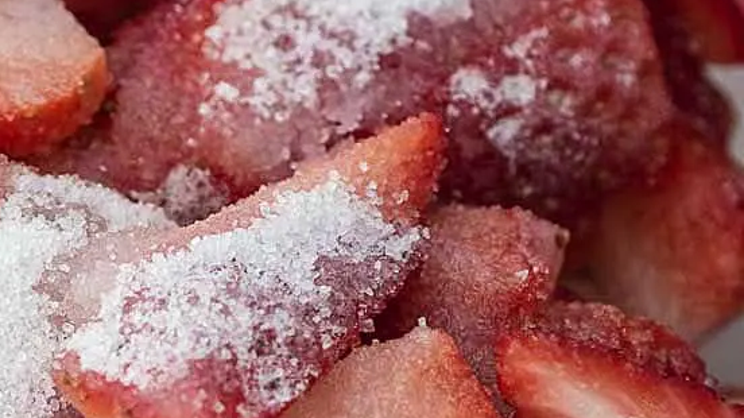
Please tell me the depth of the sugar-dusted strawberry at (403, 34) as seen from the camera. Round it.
10 inches.

